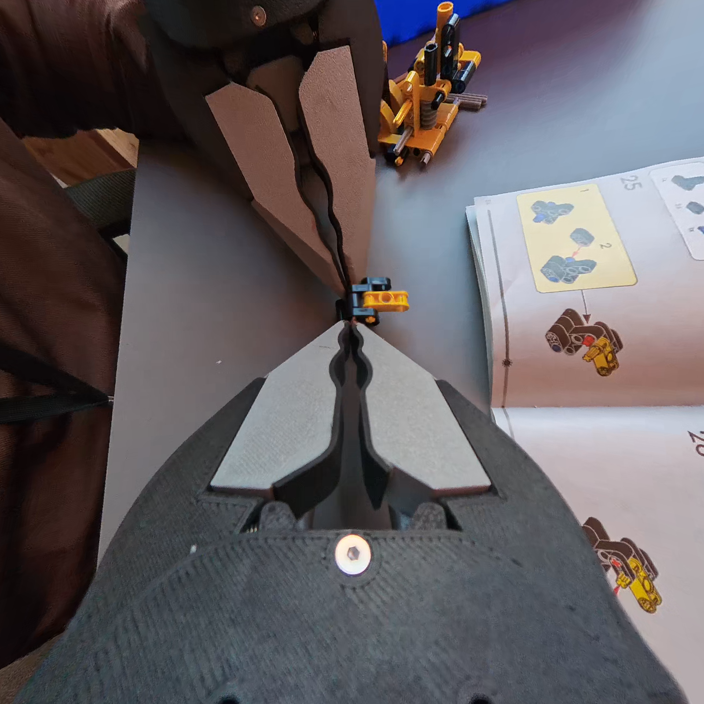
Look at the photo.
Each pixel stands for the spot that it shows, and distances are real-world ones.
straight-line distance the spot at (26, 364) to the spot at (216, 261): 14 cm
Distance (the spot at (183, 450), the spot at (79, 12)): 33 cm
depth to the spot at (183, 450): 7 cm
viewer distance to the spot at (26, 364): 19 cm
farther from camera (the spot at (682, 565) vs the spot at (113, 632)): The spot at (682, 565)
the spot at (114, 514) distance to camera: 17 cm
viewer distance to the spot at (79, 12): 21 cm
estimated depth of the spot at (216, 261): 21 cm
